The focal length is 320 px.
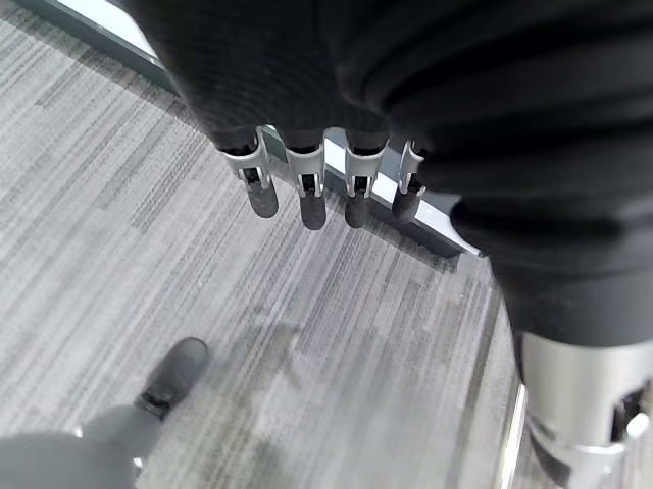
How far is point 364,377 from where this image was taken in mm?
575

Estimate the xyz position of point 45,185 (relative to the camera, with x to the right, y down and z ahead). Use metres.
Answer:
(-0.462, -0.124, 0.512)

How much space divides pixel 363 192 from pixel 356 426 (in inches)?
19.79

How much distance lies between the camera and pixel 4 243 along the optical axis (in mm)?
481

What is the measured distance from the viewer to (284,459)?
0.519 metres

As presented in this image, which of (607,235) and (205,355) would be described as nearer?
(607,235)

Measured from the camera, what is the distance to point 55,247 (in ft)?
1.636

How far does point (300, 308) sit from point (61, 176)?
44.6cm

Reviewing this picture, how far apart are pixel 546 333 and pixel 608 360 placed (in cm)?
1.1

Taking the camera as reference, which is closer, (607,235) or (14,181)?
(607,235)

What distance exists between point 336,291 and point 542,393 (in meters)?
0.524

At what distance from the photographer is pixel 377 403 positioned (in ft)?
1.872

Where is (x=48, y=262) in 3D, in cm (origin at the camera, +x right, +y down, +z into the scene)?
(-43.8, -0.1, 49.2)

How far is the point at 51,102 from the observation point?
0.539m

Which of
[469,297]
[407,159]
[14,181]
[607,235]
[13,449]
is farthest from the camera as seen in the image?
[469,297]

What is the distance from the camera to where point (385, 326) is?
60.4cm

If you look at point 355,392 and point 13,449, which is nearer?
point 13,449

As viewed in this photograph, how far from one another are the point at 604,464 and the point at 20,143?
761 mm

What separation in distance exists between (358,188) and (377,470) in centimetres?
55.1

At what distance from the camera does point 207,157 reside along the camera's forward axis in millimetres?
588

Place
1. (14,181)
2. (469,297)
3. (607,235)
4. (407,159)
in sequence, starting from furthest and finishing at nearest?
(469,297), (14,181), (407,159), (607,235)

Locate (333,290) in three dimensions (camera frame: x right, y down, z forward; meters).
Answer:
(-0.001, 0.053, 0.595)

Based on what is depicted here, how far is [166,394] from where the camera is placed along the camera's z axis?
462 mm
